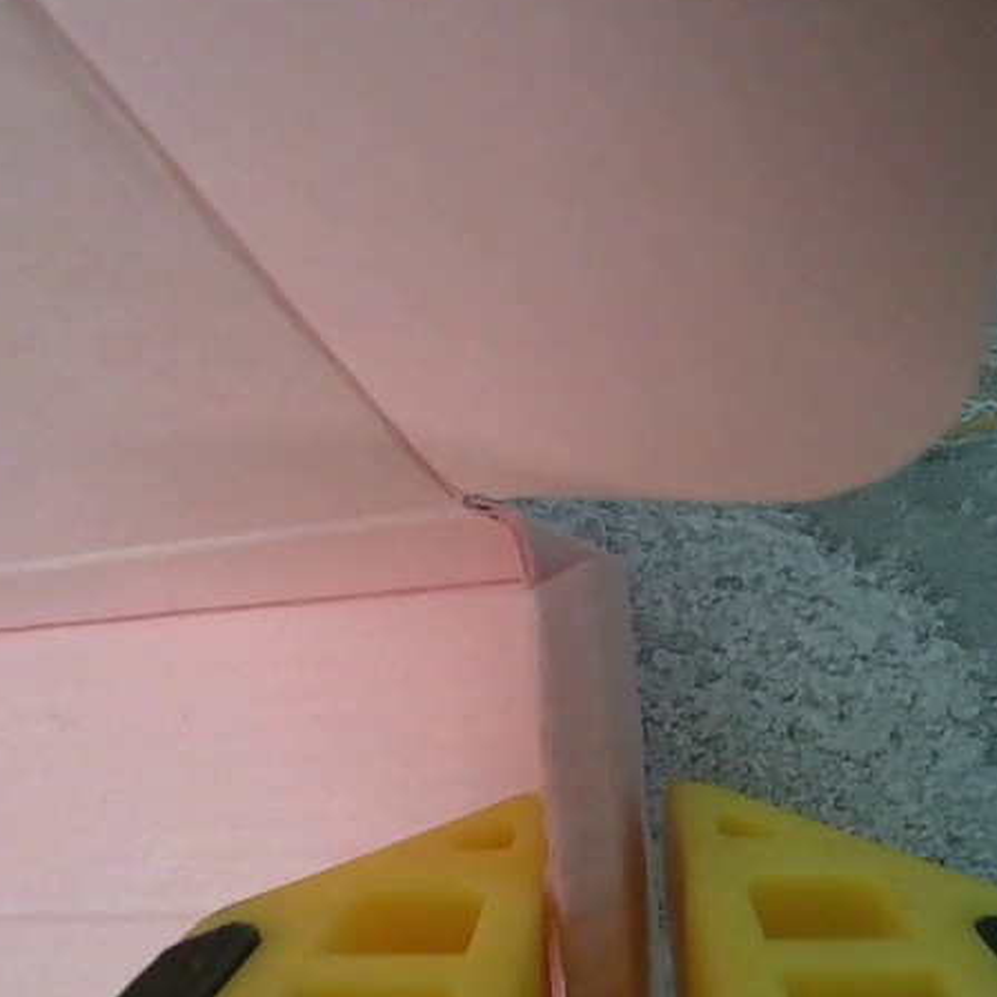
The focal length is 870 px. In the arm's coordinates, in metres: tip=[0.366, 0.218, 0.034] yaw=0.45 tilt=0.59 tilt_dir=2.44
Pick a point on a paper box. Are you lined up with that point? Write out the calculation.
Paper box: at (285, 261)
Going straight down, the gripper lands at: (618, 830)
Gap right in the image ≈ -0.049 m
Gap up in the image ≈ 0.073 m
Image right, in the arm's axes = (cos(yaw), sin(yaw)) = (cos(0.45), sin(0.45)) = (0.900, 0.435)
Image up, in the arm's axes = (-sin(yaw), cos(yaw)) = (-0.435, 0.900)
Move = gap right * image right + gap up * image up = -0.049 * (0.900, 0.435) + 0.073 * (-0.435, 0.900) = (-0.076, 0.044) m
New position = tip + move = (0.366, 0.218) + (-0.076, 0.044) = (0.290, 0.262) m
Distance to move = sqrt((-0.076)^2 + 0.044^2) = 0.088 m
Lined up (within 0.02 m)? 0.088 >= 0.02, so no
